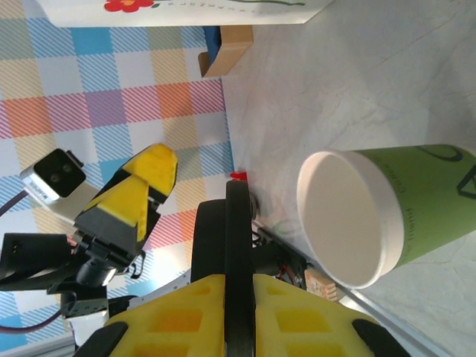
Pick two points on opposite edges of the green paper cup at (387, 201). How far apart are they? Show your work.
Physical size ~ 7.1 cm
Opposite edges: (384, 149), (391, 269)
Size in the image = sqrt((391 - 384)**2 + (269 - 149)**2) = 120 px
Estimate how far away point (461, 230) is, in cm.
17.6
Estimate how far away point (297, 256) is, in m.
0.492
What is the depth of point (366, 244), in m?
0.165
